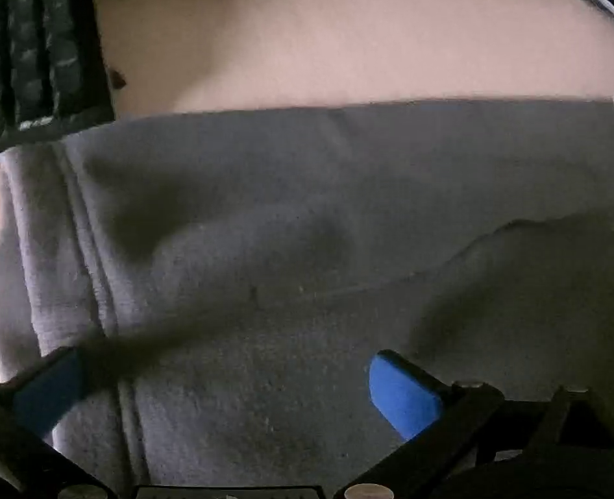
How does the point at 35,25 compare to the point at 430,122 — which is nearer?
the point at 35,25

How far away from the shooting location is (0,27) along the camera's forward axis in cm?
17.4

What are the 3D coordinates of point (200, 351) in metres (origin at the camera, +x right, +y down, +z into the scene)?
(-0.034, 0.033, 0.150)

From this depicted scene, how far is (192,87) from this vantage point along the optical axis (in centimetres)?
23.0

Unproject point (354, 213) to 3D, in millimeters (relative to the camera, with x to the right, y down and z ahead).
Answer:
(19, -14, 190)

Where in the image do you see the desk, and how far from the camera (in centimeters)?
(354,30), 28.6 centimeters

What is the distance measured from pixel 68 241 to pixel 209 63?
5.39 inches

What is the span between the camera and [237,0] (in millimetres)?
282

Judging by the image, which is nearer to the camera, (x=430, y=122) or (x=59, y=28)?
(x=59, y=28)

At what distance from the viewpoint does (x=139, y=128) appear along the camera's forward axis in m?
0.185

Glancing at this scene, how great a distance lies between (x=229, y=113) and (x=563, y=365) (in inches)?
6.97

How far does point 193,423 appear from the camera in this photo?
141 mm

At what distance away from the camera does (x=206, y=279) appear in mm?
156

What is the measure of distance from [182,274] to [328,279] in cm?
5.1

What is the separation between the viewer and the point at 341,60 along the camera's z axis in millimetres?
266

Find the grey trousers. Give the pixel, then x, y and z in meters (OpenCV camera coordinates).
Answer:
(289, 251), at (-0.006, 0.001, 0.170)

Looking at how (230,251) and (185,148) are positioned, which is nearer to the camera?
(230,251)

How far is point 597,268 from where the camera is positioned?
0.691 ft

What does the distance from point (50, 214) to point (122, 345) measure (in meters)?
0.054
